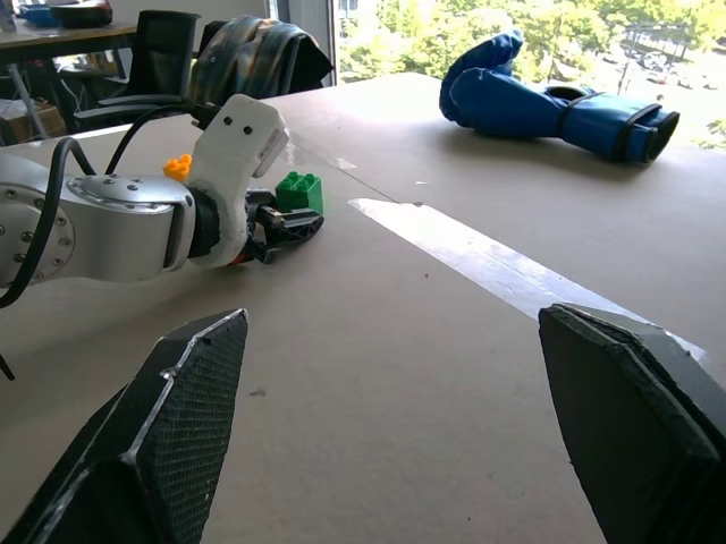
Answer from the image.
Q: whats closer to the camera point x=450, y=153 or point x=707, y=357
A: Point x=707, y=357
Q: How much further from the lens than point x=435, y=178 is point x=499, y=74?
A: 80 mm
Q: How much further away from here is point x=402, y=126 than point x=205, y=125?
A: 286 mm
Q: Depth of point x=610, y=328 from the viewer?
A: 79 mm
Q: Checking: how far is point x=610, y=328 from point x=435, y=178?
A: 416 mm
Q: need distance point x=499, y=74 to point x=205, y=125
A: 390 mm
